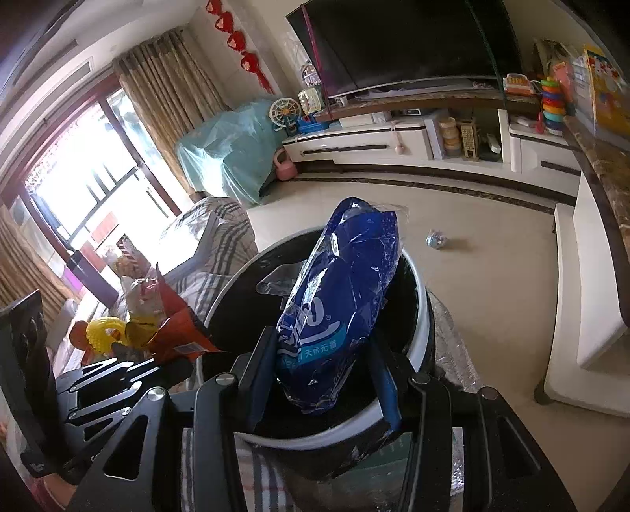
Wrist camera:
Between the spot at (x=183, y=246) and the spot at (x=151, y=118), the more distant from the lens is the spot at (x=151, y=118).
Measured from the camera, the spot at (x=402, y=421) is 0.06 m away.
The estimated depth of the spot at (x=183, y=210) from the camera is 2.40 m.
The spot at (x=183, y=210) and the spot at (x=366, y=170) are 2.11 m apart.
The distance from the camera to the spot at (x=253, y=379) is 0.08 m.
